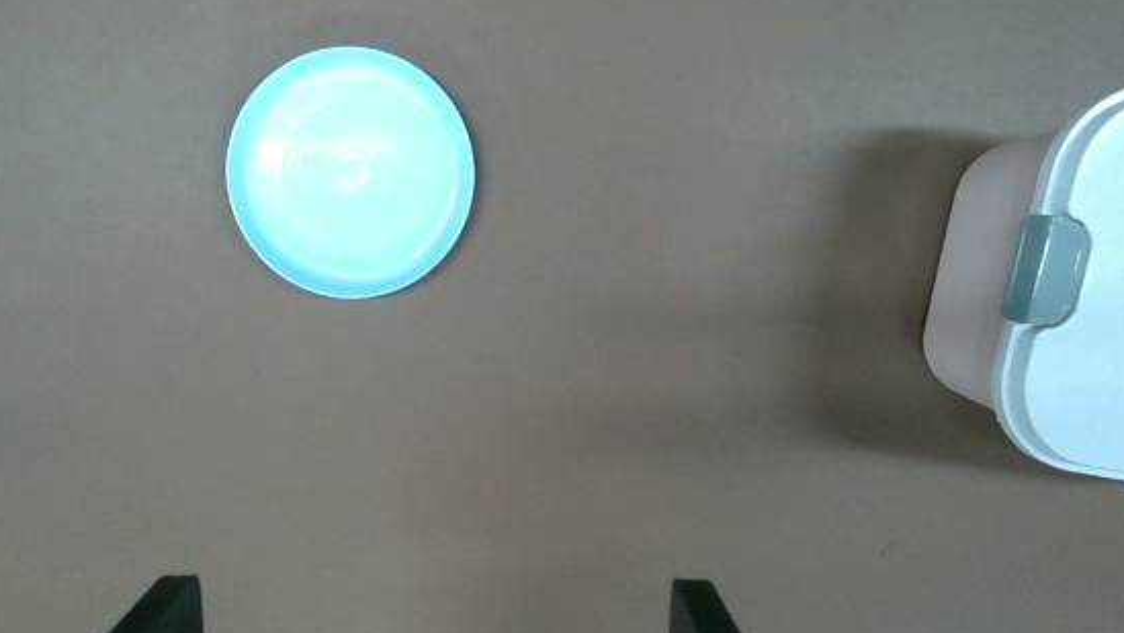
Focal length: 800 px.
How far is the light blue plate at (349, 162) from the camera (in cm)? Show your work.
True size ≈ 18.5 cm
Edge pixels: (350, 48), (350, 298)
Size in pixels = 298 − 48 = 250 px
Depth = focal length × true size ÷ size in pixels = 800 × 18.5 ÷ 250 = 59.2 cm
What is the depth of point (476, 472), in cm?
64.3
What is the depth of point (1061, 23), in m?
0.596
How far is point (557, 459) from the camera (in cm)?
64.2
